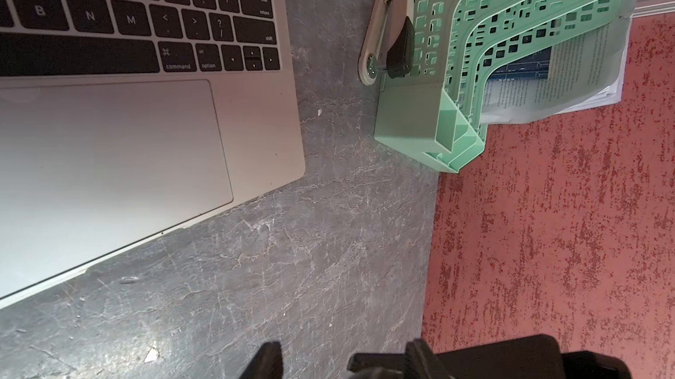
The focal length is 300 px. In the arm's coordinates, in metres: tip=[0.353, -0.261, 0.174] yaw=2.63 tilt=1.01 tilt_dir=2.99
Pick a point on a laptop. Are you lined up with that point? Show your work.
Laptop: at (114, 120)
Where the gripper would land if lowered straight down: (132, 252)
Offset right in the image ≈ -0.003 m
Offset up in the image ≈ 0.073 m
Image right, in the arm's axes = (cos(yaw), sin(yaw)) = (cos(2.63), sin(2.63)) = (-0.872, 0.490)
Image up, in the arm's axes = (-sin(yaw), cos(yaw)) = (-0.490, -0.872)
Move = offset right · image right + offset up · image up = -0.003 · (-0.872, 0.490) + 0.073 · (-0.490, -0.872) = (-0.033, -0.065) m
New position = tip + move = (0.353, -0.261) + (-0.033, -0.065) = (0.320, -0.326) m
Distance to move = √((-0.033)² + (-0.065)²) = 0.073 m
Lined up (within 0.02 m)? 0.073 ≥ 0.02, so no
